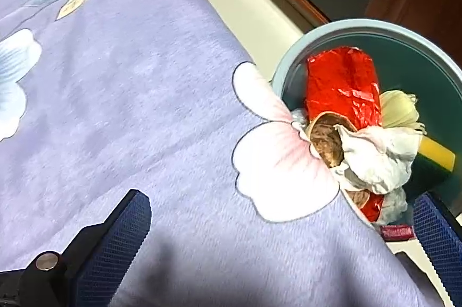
Estimate the distance from the camera to the lilac flowered cloth. Report lengths in meters.
Answer: 0.219 m.
please estimate depth for the red foil wrapper at (343, 87)
Report lengths in meters.
Answer: 0.352 m.
Could a parallel gripper set to 0.1 m close around the red foil wrapper at (343, 87)? True or false?
Answer: True.
